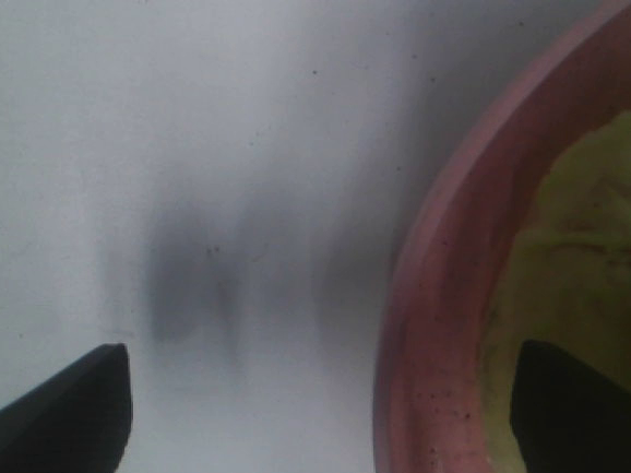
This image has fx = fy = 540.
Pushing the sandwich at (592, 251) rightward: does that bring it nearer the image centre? no
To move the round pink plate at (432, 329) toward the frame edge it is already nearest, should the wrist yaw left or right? left
